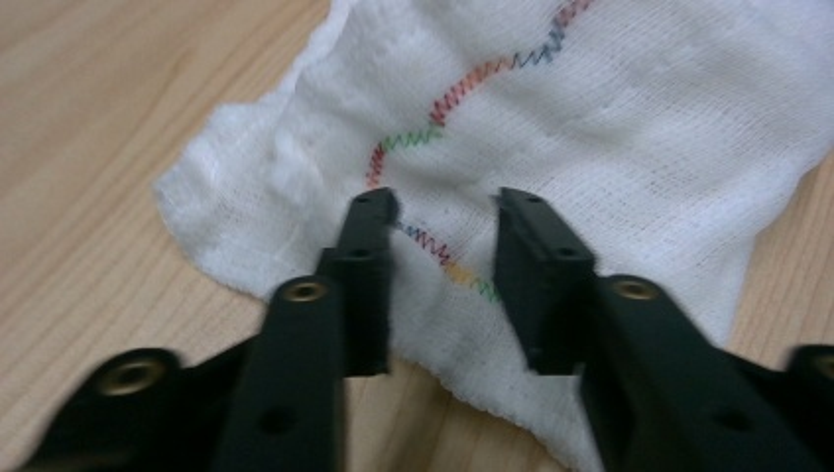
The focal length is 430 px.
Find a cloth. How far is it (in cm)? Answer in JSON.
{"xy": [657, 128], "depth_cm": 10.8}
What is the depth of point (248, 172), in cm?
12.5
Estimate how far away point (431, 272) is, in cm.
9.8
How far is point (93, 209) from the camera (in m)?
0.13
